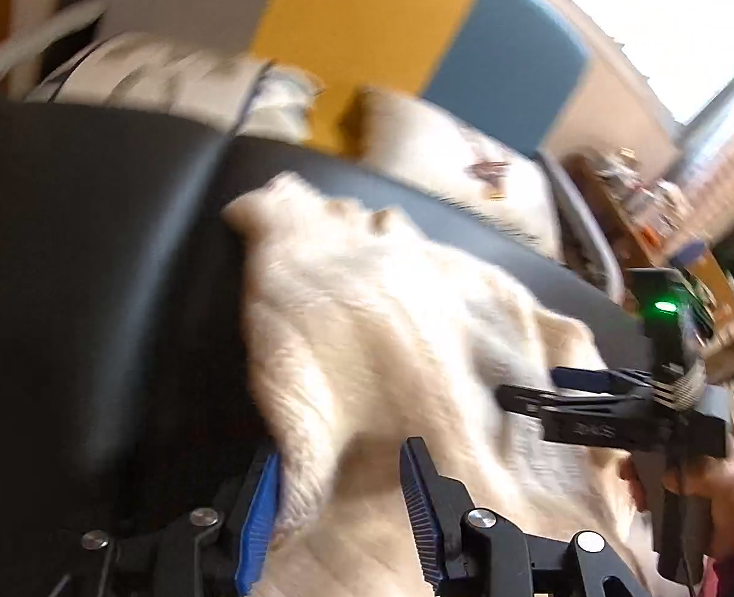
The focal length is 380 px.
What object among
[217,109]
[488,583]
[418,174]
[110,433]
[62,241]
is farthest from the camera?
[418,174]

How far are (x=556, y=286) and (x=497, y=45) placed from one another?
644 millimetres

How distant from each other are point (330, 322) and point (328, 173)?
0.207m

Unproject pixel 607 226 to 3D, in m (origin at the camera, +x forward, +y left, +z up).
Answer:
(1.138, -0.874, 0.287)

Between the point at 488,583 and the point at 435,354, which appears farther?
the point at 435,354

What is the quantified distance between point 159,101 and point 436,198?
42.4cm

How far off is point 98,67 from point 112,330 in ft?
1.801

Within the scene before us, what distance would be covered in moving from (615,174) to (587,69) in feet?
1.554

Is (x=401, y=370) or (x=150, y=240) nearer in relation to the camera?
(x=401, y=370)

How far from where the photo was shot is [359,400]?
0.451ft

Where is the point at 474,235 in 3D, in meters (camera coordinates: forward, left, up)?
(0.371, -0.111, 0.066)

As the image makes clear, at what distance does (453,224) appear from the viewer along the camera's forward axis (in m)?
0.363

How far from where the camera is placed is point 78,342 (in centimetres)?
14.0

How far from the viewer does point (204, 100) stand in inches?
18.41

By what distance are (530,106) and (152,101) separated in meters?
0.840

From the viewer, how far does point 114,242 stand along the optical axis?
180 millimetres

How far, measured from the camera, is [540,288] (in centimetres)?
38.6

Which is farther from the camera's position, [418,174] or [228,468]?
[418,174]

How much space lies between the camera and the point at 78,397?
126 millimetres

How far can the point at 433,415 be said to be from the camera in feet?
0.465

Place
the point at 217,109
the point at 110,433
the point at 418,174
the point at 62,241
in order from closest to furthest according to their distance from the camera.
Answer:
the point at 110,433, the point at 62,241, the point at 217,109, the point at 418,174

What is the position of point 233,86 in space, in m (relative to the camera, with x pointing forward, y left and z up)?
(0.497, 0.202, 0.345)

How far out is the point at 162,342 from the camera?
0.540 ft
